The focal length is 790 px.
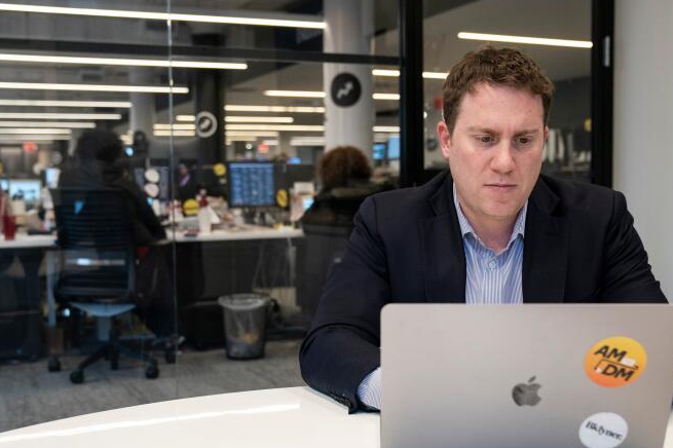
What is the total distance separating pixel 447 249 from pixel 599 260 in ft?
1.16

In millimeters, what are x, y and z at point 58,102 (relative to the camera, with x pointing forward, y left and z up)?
(4242, 1504, 658)

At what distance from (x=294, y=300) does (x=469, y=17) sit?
1.92 meters

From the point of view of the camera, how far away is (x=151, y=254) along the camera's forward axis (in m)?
4.45

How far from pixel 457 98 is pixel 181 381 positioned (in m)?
3.19

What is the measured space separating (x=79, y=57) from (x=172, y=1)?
23.1 inches

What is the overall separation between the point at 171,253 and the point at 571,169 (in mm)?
2391

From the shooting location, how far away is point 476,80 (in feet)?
5.45

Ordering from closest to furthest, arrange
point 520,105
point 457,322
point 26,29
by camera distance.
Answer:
point 457,322 < point 520,105 < point 26,29

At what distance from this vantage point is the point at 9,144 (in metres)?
4.19

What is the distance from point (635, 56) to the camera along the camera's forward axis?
4.46 meters

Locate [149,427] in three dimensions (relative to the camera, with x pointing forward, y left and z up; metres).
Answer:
(1.36, 0.32, -0.35)

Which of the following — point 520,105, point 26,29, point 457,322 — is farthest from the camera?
point 26,29

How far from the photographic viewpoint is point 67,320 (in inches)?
172

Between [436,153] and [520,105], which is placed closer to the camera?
[520,105]

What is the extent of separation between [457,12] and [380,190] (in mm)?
1079

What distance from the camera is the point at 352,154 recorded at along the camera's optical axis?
460 centimetres

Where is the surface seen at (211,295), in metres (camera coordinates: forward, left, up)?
(4.57, 0.73, -0.42)

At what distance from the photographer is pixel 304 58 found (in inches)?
175

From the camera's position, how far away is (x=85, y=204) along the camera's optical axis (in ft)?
14.2

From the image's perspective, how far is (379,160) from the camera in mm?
4540

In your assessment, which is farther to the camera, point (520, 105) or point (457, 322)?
point (520, 105)

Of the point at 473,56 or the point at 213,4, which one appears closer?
the point at 473,56
